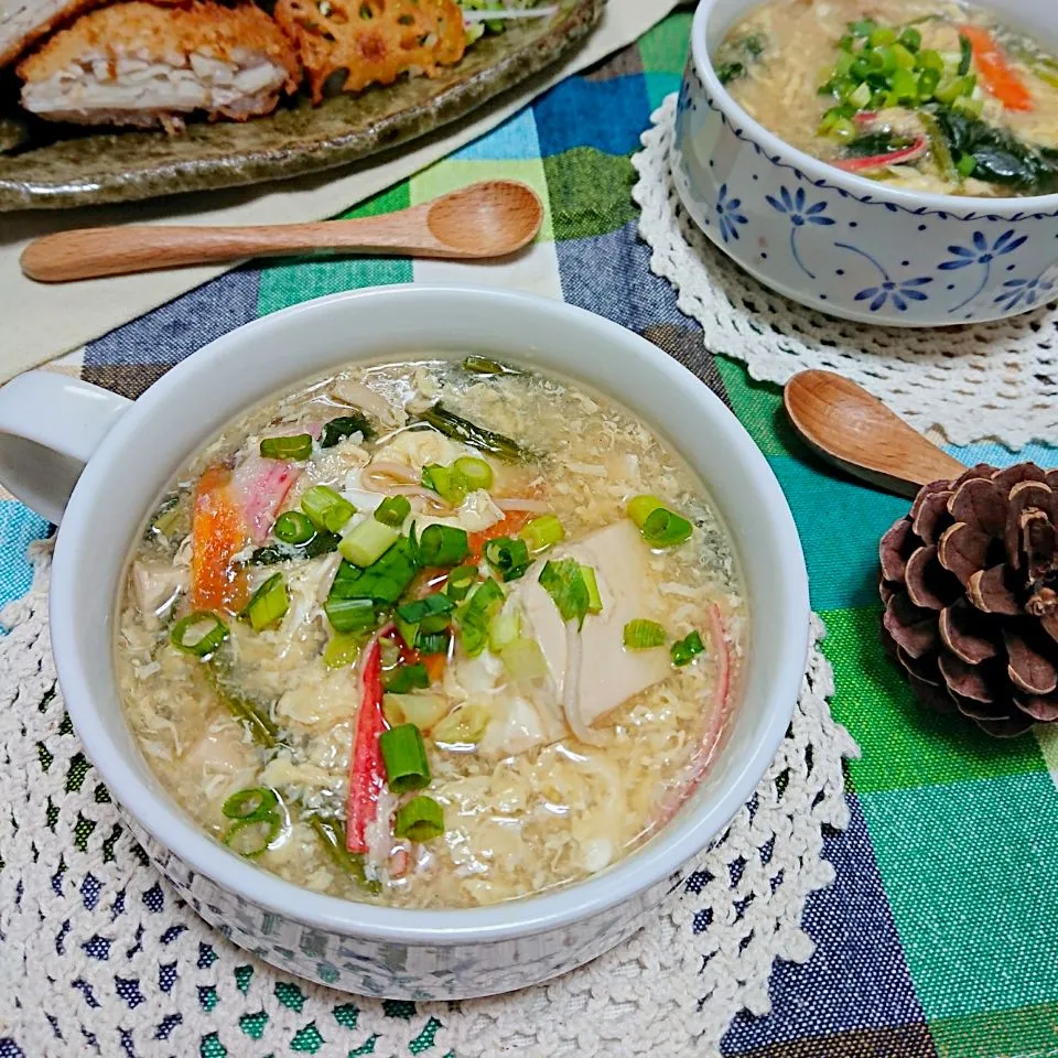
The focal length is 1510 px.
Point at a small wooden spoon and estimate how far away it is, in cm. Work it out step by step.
Location: (388, 233)
Edge pixels: (22, 259), (542, 215)
Apparent size = sqrt((542 - 22)**2 + (259 - 215)**2) = 522 px
Actual size ~ 12.2 cm
Distance = focal length * actual size / apparent size = 1510 * 12.2 / 522 = 35.3 cm
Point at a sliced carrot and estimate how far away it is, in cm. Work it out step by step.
Location: (216, 546)
Edge pixels: (213, 466), (219, 611)
Apparent size = sqrt((219 - 213)**2 + (611 - 466)**2) = 145 px
Actual size ~ 2.5 cm
Distance = focal length * actual size / apparent size = 1510 * 2.5 / 145 = 26.0 cm
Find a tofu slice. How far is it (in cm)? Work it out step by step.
Location: (604, 627)
Edge pixels: (597, 530), (600, 718)
Apparent size = sqrt((600 - 597)**2 + (718 - 530)**2) = 188 px
Actual size ~ 3.1 cm
Distance = focal length * actual size / apparent size = 1510 * 3.1 / 188 = 24.9 cm
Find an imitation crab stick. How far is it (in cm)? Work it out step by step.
Location: (367, 749)
Edge pixels: (358, 851), (378, 633)
Apparent size = sqrt((378 - 358)**2 + (851 - 633)**2) = 219 px
Actual size ~ 3.5 cm
Distance = focal length * actual size / apparent size = 1510 * 3.5 / 219 = 24.1 cm
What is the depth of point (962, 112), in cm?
36.2
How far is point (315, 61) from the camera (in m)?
0.371
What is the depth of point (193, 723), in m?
0.244
